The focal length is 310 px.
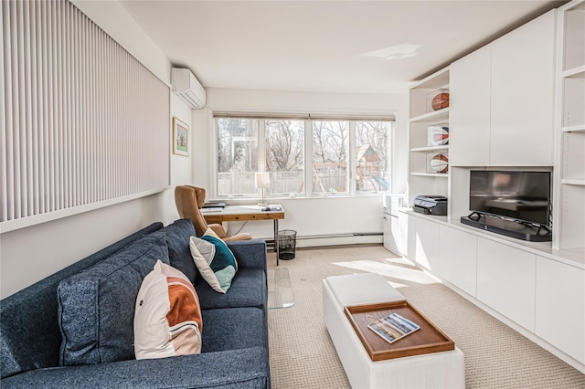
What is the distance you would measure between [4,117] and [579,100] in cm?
323

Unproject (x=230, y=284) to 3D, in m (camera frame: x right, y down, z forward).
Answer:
(-0.43, 0.63, 2.17)

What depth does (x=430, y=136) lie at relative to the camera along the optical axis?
3.77 meters

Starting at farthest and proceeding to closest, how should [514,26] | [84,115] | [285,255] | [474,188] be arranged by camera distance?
[285,255]
[474,188]
[514,26]
[84,115]

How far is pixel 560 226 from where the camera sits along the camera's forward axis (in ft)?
7.09

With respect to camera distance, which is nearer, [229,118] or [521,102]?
[521,102]

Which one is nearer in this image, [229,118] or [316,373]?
[316,373]

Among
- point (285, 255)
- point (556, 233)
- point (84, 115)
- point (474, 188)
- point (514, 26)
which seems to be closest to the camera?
point (84, 115)

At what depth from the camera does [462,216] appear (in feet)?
10.9

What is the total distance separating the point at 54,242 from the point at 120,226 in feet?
2.41

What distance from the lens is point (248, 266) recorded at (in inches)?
103

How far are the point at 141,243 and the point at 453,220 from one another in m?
3.02

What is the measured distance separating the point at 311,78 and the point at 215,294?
3.09 meters

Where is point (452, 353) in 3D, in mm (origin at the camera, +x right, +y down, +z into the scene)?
(764, 760, 1482)

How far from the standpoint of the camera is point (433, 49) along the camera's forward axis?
3.12 meters

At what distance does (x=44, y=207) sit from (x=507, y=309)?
3.07 meters

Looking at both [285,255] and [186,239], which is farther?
[285,255]

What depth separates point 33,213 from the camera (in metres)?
1.32

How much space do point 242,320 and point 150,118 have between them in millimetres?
2008

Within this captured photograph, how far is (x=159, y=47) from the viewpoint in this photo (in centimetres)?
303

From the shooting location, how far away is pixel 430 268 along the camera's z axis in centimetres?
351

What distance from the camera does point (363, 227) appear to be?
5016 mm

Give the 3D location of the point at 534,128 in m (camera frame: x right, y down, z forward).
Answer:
(1.83, -0.50, 2.35)
